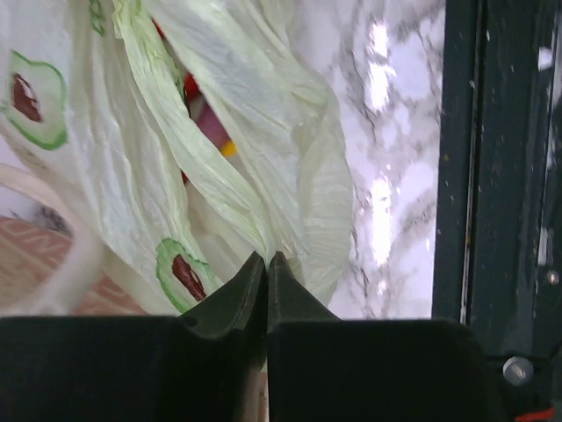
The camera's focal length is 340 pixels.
Distance of the surface at (248, 316) from camera < 16 cm? Answer in JSON.
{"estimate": true}
Which one is closer up, the surface at (247, 404) or the surface at (472, 24)? Answer in JSON.
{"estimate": "surface at (247, 404)"}
Is the surface at (519, 385) farther from the camera than the surface at (203, 342)? Answer in JSON.
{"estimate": true}
how far away is the surface at (53, 359) from the camera in this shot
Give it in centimetres. Answer in JSON.
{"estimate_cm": 3.1}
How far do you reckon the surface at (472, 24) is from the surface at (247, 404) (centimetres)? Answer in JSON.
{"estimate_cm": 36.4}
How far away from the viewer does the surface at (390, 178) sit (centimetres)? Answer in JSON.
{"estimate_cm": 32.7}
